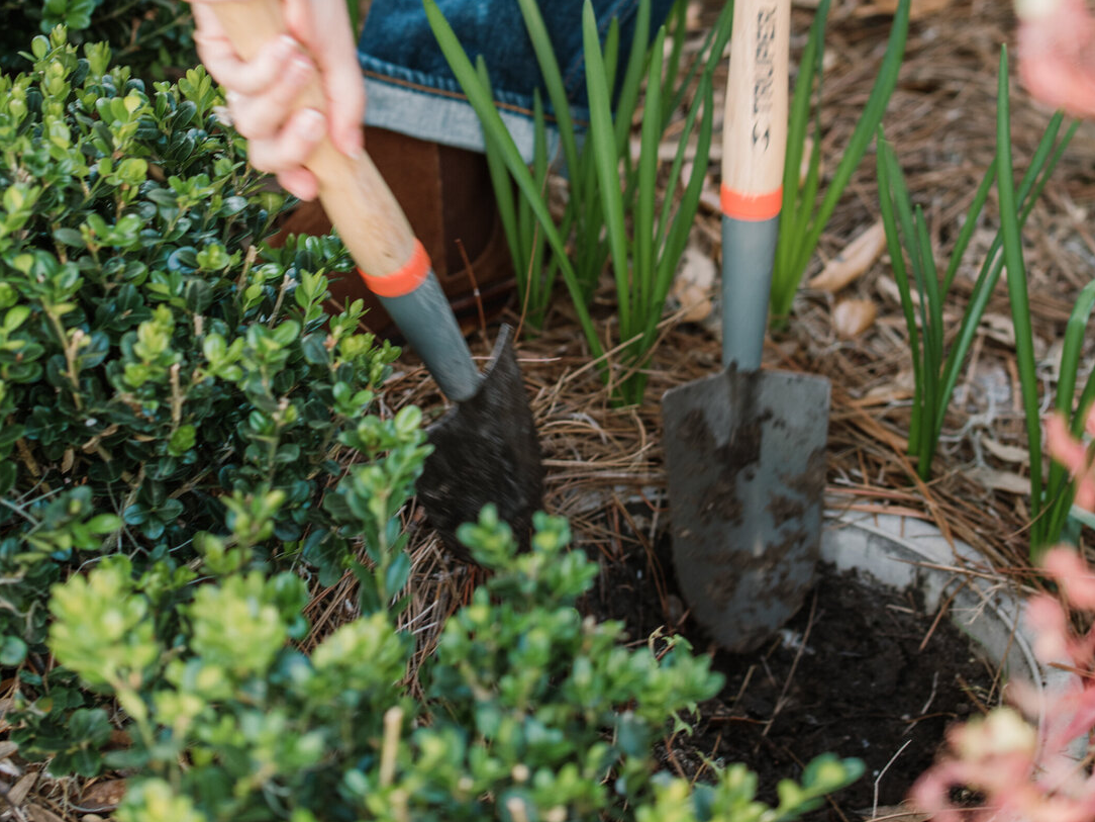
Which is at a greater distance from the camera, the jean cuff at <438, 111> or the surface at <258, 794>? jean cuff at <438, 111>
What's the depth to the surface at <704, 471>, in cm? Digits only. 98.9
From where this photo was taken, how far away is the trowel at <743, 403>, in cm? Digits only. 98.6
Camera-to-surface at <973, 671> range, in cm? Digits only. 98.8
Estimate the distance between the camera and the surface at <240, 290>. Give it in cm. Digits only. 85.3
